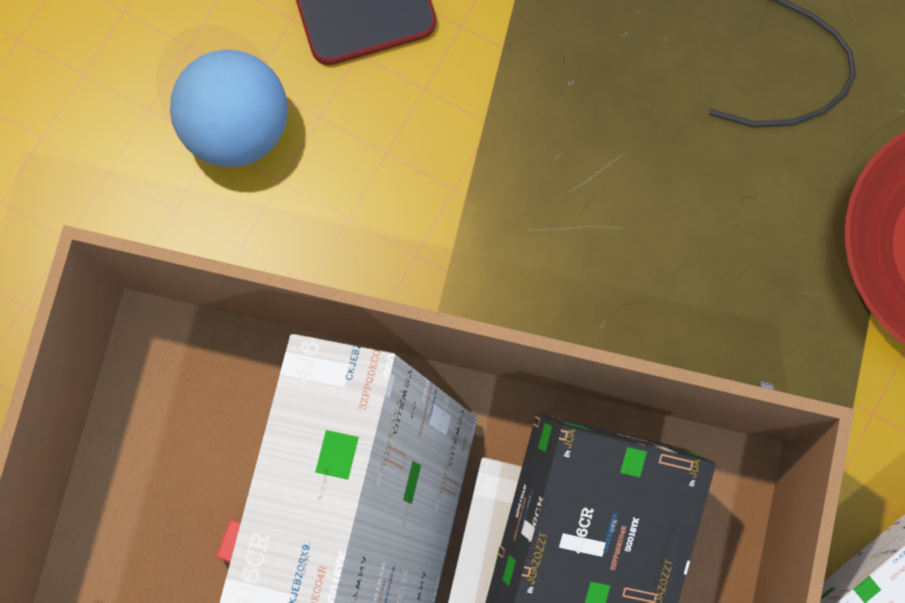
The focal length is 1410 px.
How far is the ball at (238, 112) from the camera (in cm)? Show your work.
Real size ≈ 6.5 cm
Opposite edges: (175, 81), (281, 134)
Apparent size = √((281 − 175)² + (134 − 81)²) = 119 px
Distance = focal length × real size / apparent size = 1410 × 6.5 / 119 = 77.0 cm
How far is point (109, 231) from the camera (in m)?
0.82
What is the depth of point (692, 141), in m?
0.84
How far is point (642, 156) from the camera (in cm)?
83.5
